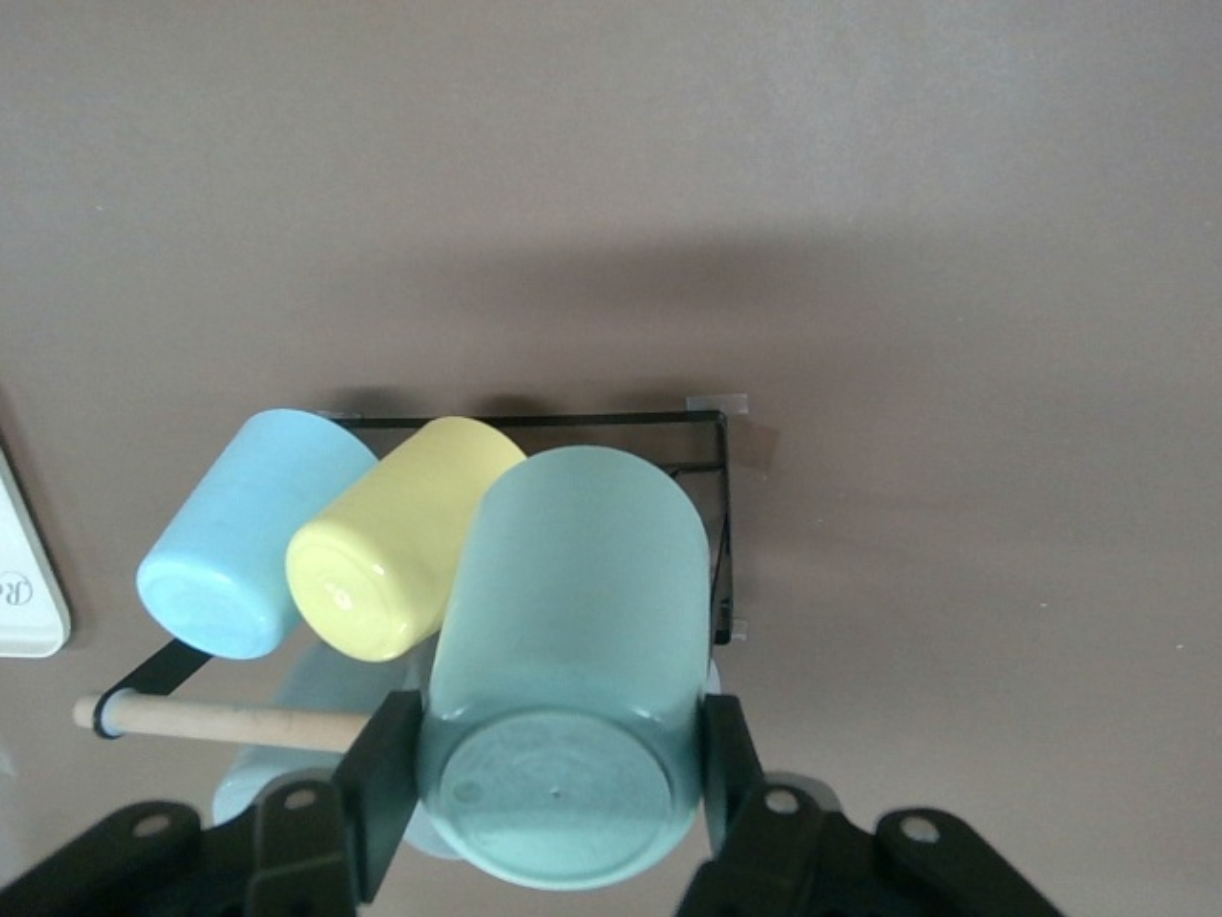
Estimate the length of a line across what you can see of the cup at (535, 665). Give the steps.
Actual span ≈ 5.5 cm
Edge pixels: (434, 659), (707, 676)
Span in pixels = √((707 - 434)² + (676 - 659)²) = 274 px
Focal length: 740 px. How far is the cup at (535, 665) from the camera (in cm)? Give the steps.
Distance = focal length · actual span / span in pixels = 740 · 5.5 / 274 = 14.9 cm
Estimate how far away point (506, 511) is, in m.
0.180
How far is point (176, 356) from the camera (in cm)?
41.6
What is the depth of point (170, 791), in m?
0.559
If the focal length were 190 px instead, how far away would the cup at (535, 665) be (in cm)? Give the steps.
Distance = focal length · actual span / span in pixels = 190 · 5.5 / 274 = 3.8 cm
